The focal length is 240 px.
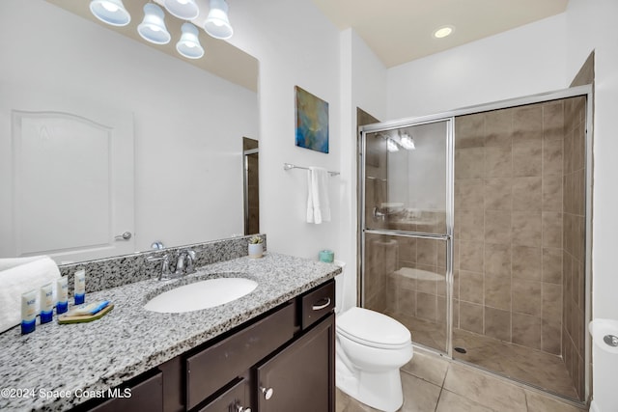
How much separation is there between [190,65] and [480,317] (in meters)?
2.96

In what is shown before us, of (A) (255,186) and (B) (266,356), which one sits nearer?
(B) (266,356)

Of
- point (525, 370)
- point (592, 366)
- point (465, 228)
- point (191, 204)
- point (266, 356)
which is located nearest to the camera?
point (266, 356)

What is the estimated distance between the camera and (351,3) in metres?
1.77

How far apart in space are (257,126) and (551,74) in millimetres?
2352

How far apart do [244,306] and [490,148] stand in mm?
2480

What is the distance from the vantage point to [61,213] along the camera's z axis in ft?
2.60

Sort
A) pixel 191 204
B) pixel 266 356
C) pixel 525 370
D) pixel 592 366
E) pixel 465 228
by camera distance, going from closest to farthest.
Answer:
pixel 266 356 < pixel 191 204 < pixel 592 366 < pixel 525 370 < pixel 465 228

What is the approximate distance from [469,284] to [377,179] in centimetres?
133

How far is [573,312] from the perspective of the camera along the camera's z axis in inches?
66.0

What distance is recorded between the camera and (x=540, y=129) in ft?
6.63

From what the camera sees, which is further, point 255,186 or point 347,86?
point 347,86

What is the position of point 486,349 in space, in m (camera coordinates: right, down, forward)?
(1.47, 1.19, 2.03)

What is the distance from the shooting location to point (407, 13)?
186 centimetres

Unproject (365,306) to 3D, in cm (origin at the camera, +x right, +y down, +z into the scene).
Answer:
(52, 92, 225)

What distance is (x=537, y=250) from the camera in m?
2.05

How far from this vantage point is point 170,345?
525mm

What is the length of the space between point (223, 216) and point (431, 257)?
6.00 ft

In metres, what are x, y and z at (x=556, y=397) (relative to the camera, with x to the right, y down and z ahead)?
(1.53, 1.18, 1.51)

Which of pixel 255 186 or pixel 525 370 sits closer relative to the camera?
pixel 255 186

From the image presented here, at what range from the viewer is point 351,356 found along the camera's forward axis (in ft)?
4.84

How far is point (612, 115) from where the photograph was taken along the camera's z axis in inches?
46.4

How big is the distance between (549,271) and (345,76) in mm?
2337
